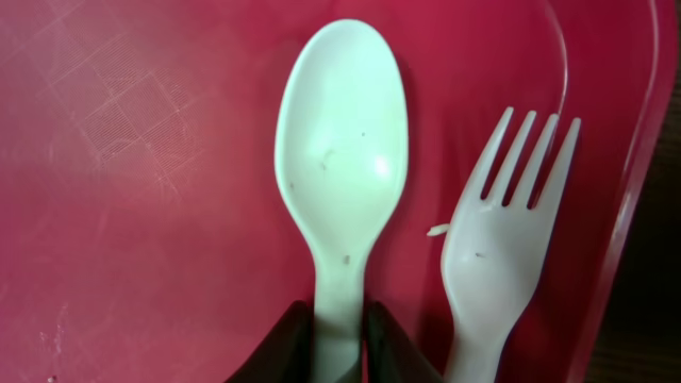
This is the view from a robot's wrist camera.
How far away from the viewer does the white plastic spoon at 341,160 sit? about 9.2 cm
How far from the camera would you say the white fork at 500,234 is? about 9.2 cm
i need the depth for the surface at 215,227 about 9.9 cm
